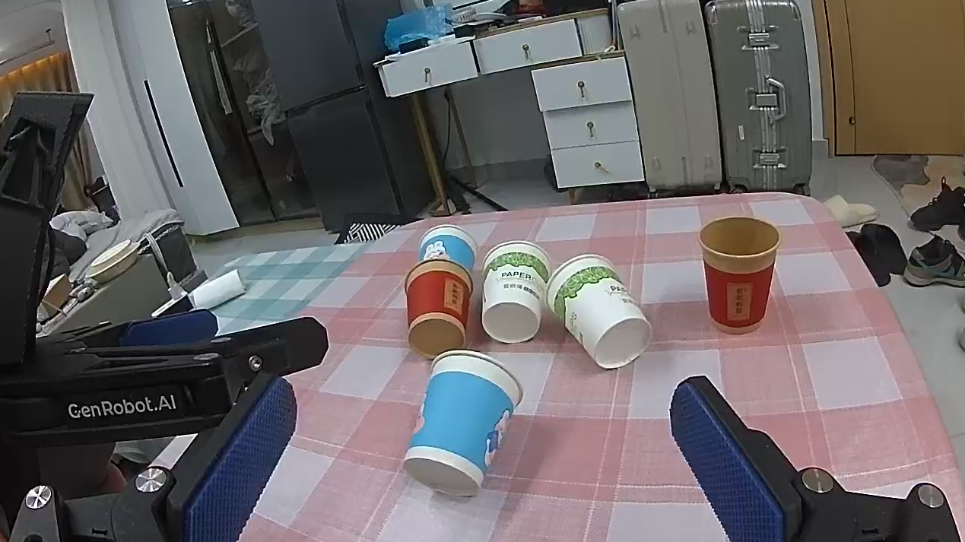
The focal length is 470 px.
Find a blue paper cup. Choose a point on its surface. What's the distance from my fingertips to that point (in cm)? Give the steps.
Where the fingertips would meet: at (483, 380), depth ≈ 12.9 cm
Blue paper cup: at (471, 398), depth ≈ 30.1 cm
Forward = object depth − fingertip depth = 30.1 − 12.9 = 17.2 cm
Right of the fingertips ≈ -0.6 cm
Down from the fingertips ≈ 6.1 cm
Straight-line distance = √(forward² + right² + down²) = √(17.2² + (-0.6)² + 6.1²) = 18.3 cm
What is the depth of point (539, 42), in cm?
168.6
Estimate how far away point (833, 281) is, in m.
0.37
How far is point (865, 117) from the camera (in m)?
1.74
